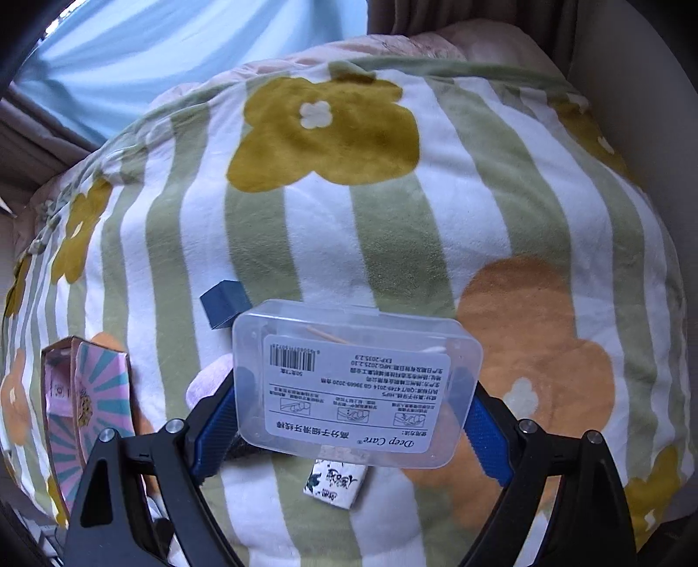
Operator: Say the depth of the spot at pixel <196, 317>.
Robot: 11.3 inches
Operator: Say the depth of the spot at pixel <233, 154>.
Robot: 12.4 inches
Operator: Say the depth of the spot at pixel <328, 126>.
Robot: 11.7 inches
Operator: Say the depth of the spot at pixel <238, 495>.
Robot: 8.9 inches
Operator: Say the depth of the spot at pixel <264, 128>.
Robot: 12.4 inches
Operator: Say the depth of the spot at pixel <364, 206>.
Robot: 10.1 inches
